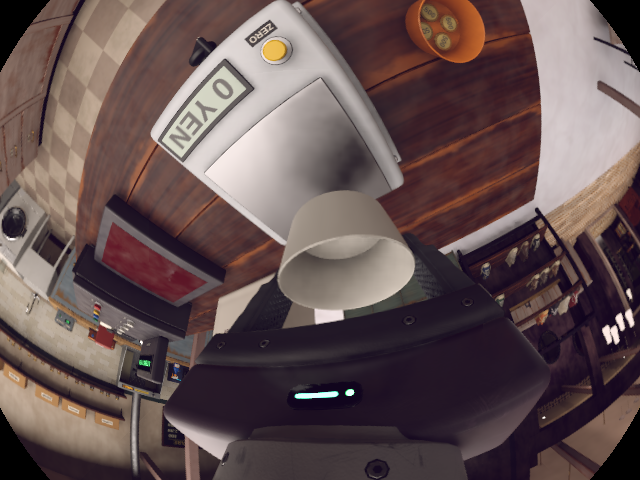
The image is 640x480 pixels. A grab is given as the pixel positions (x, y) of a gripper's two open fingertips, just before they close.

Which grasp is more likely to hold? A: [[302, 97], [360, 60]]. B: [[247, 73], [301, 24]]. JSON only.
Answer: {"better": "B", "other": "misses"}

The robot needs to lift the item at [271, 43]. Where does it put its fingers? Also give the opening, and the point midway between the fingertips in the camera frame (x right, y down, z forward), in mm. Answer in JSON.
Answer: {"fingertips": [[269, 72], [283, 28]], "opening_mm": 39, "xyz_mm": [-33, -145, 119]}

